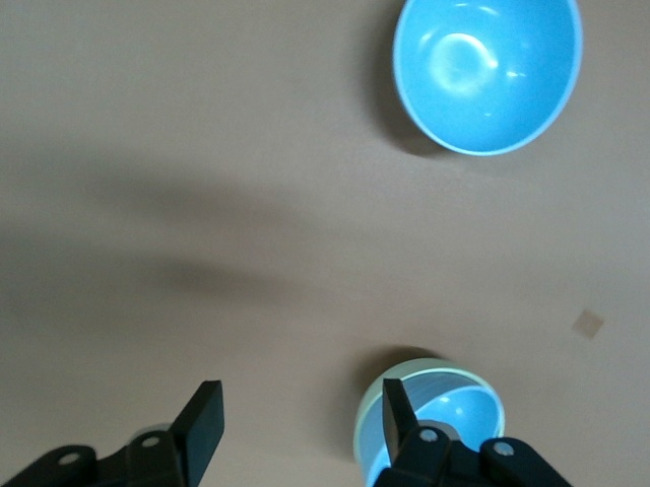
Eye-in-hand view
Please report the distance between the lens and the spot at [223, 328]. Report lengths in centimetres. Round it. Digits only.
35
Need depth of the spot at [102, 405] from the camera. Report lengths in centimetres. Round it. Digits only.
36
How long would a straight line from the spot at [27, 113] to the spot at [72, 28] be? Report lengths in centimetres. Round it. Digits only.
7
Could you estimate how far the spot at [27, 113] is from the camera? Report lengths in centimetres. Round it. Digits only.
29
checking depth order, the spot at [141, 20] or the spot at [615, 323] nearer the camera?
spot at [141, 20]
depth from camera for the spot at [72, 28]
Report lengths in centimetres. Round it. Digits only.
28
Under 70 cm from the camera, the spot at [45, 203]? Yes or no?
yes
